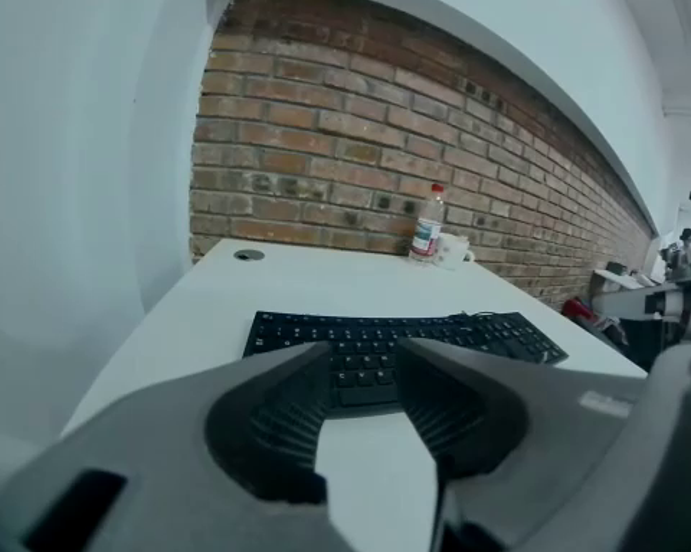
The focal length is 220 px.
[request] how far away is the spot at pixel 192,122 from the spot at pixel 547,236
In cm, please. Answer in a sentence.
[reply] The estimated distance from the spot at pixel 192,122 to the spot at pixel 547,236 is 137.1 centimetres.
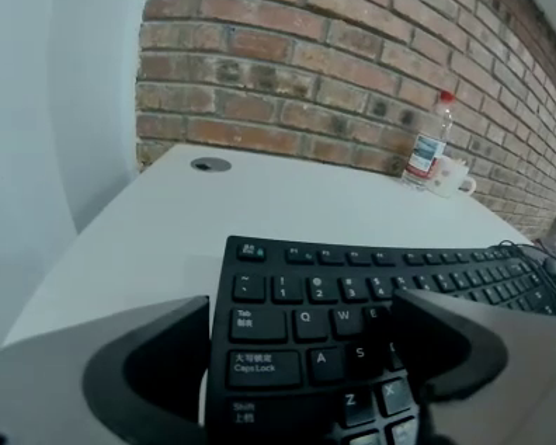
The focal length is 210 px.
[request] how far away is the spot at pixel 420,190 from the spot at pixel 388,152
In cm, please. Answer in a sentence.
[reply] The estimated distance from the spot at pixel 420,190 to the spot at pixel 388,152 is 11.7 centimetres.
